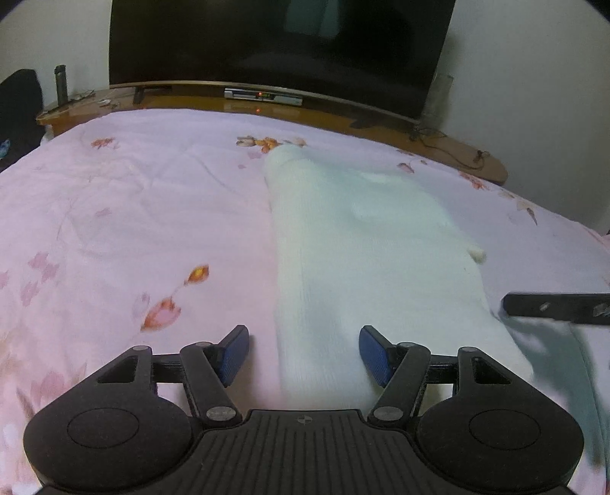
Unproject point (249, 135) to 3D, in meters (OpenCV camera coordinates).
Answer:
(-0.090, -0.200, 0.404)

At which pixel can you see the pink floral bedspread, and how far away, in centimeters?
(134, 213), 23.5 centimeters

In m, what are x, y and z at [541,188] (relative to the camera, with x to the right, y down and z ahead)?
(1.239, -0.406, 1.097)

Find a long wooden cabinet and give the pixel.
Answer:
[381, 122]

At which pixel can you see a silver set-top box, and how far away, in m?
[263,95], 0.837 m

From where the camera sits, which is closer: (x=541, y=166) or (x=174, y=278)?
(x=174, y=278)

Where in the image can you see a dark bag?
(19, 107)

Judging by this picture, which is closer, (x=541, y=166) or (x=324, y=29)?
(x=324, y=29)

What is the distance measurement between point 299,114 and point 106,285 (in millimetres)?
834

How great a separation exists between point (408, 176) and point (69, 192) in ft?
1.55

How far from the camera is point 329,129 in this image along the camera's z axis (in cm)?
76.9

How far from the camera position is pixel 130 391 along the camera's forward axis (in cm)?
6.2

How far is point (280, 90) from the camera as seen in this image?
81.4 centimetres

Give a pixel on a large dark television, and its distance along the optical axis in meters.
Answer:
(282, 46), 0.702 meters

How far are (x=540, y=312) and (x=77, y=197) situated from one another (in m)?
0.46

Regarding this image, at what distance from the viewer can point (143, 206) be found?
0.24m

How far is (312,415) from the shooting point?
64 mm

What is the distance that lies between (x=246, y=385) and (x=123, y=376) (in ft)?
0.30

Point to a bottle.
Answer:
(61, 82)

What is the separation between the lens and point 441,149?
0.89m

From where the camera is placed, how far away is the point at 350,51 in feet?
2.29

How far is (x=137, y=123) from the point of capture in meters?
0.38

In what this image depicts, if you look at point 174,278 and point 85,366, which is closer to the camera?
point 85,366
